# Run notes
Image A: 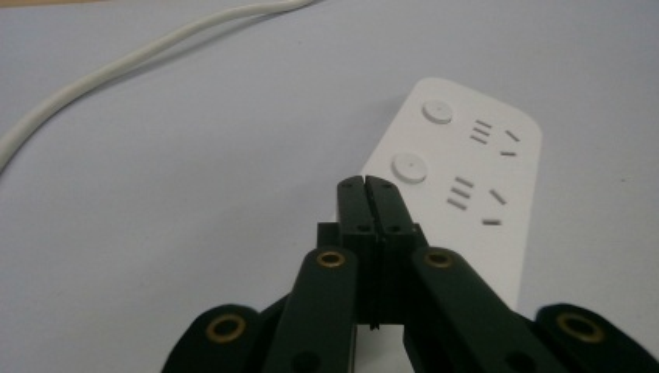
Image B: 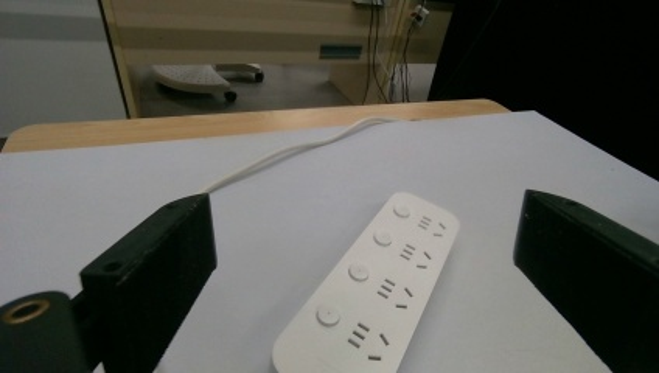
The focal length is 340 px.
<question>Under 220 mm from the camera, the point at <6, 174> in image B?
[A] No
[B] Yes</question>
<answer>A</answer>
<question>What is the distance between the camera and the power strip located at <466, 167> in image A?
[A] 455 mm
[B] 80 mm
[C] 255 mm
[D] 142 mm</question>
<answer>D</answer>
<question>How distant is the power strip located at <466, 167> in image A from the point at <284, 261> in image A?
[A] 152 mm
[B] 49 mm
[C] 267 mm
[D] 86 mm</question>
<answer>D</answer>
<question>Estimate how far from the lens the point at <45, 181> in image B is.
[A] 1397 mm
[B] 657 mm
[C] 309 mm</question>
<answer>C</answer>
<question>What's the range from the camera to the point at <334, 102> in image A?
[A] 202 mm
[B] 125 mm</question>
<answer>A</answer>
